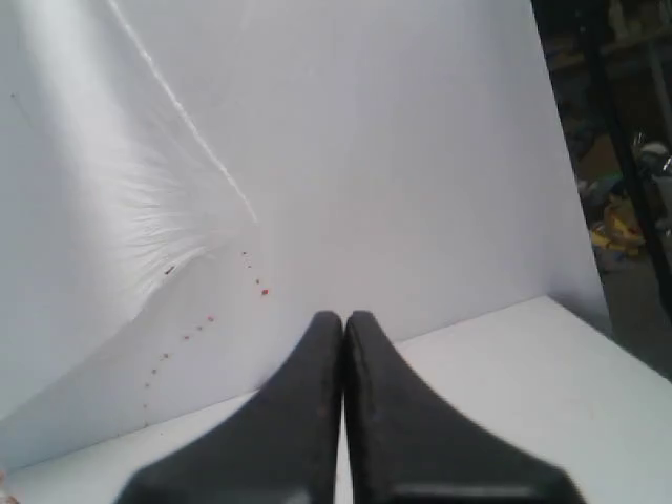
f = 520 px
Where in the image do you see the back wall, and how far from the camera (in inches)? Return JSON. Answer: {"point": [316, 156], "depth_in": 26.5}
